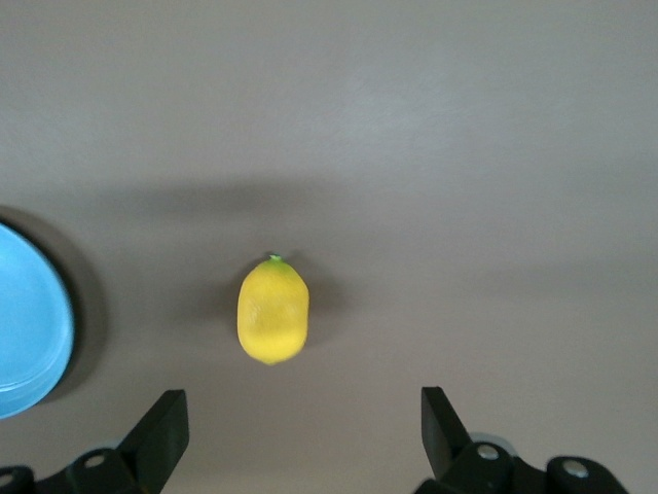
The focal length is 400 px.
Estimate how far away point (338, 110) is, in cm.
34.1
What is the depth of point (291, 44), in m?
0.329
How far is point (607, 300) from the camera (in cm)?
38.2
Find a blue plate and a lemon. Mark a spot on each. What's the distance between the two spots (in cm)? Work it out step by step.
Blue plate: at (37, 328), depth ≈ 37.1 cm
Lemon: at (272, 303), depth ≈ 32.2 cm
Offset in the image plane ≈ 23.2 cm
Depth offset = 37.1 - 32.2 = 4.9 cm
Straight-line distance = √(offset in the image plane² + depth offset²) = √(23.2² + 4.9²) = 23.7 cm
